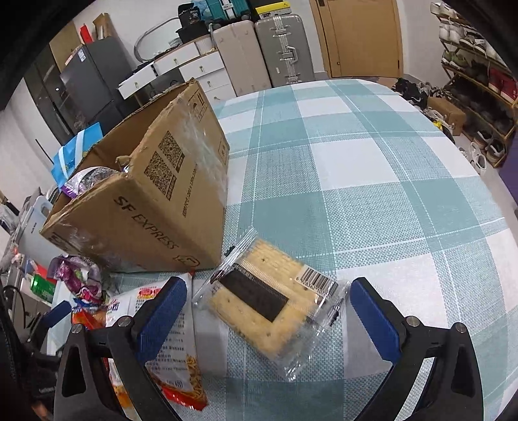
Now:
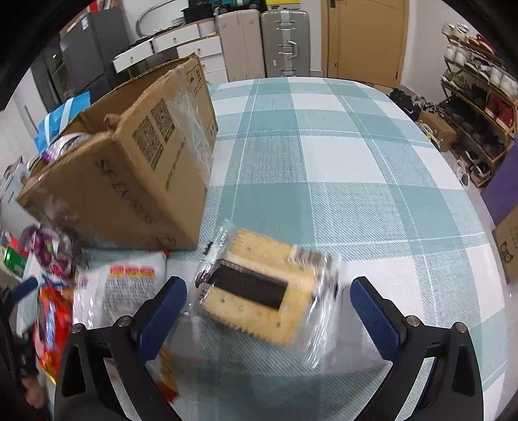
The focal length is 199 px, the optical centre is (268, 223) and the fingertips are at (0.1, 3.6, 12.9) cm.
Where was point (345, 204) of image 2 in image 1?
[359, 208]
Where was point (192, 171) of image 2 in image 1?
[207, 193]
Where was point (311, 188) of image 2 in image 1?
[325, 196]
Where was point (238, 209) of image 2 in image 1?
[255, 224]
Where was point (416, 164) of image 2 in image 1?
[427, 156]
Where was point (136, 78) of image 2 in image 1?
[141, 109]
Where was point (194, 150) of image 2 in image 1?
[207, 173]
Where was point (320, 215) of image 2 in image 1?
[336, 223]
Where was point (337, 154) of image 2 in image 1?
[348, 158]
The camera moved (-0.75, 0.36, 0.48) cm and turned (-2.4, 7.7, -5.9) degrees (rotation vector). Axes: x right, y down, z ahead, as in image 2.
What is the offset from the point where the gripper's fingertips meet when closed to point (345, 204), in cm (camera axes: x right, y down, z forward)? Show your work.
Same point in image 1: (359, 208)
Lens distortion: too large to triangulate
Depth by eye ≈ 15.1 cm
Right of the camera ≈ 6.2 cm
Down from the camera ≈ -1.5 cm
Offset = (right, down, depth) − fingertips = (6.2, -1.5, 15.1) − (0.1, 3.6, 12.9) = (6.1, -5.1, 2.2) cm
Between the fingers? no
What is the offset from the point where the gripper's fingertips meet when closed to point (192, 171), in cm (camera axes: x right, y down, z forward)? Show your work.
Same point in image 1: (207, 193)
Lens distortion: too large to triangulate
Depth by eye ≈ 13.6 cm
Right of the camera ≈ -5.6 cm
Down from the camera ≈ -3.9 cm
Offset = (right, down, depth) − fingertips = (-5.6, -3.9, 13.6) − (0.1, 3.6, 12.9) = (-5.7, -7.5, 0.7) cm
Between the fingers? no
